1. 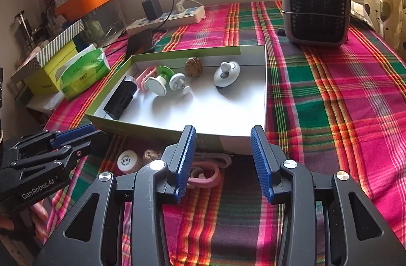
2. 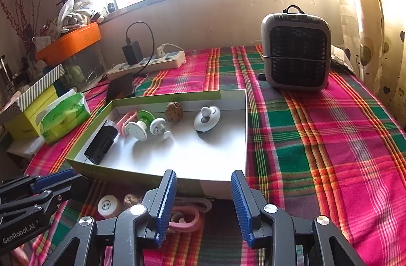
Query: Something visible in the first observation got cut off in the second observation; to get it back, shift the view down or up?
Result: down
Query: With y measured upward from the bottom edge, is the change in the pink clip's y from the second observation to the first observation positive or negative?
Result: positive
